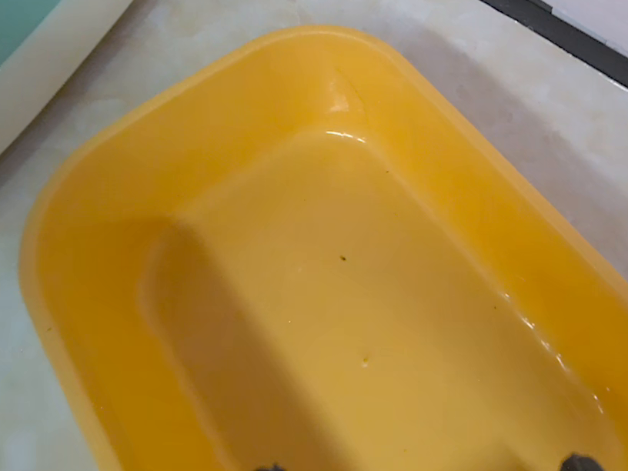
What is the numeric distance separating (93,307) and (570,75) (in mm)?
263

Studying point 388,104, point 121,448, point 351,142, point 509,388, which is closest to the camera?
point 121,448

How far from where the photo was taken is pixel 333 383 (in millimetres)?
231

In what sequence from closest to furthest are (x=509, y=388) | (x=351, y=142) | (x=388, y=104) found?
1. (x=509, y=388)
2. (x=388, y=104)
3. (x=351, y=142)

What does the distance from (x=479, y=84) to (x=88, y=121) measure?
0.717ft

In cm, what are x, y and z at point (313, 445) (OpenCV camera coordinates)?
(0.2, 8.0, 22.4)

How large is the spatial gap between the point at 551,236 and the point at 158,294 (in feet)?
0.59

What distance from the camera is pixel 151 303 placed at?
0.26 m

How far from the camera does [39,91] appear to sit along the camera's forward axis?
302 mm

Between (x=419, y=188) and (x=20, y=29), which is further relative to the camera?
(x=20, y=29)

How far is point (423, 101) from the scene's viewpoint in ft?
0.68

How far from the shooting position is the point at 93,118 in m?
0.32

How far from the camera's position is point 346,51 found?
0.23 m

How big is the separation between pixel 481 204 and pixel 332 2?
0.18 meters

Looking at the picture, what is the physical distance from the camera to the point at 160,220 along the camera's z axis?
269mm

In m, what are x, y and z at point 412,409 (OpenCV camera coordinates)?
(0.043, 0.069, 0.221)

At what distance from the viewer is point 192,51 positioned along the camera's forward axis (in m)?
0.32

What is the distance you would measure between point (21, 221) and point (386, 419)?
20.5cm

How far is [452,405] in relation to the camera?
218 mm

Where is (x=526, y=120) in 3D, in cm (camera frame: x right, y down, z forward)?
(11.8, -6.0, 26.8)

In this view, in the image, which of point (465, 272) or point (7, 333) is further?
point (7, 333)

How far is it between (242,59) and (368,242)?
9.6cm

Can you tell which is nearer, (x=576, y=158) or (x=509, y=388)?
(x=509, y=388)
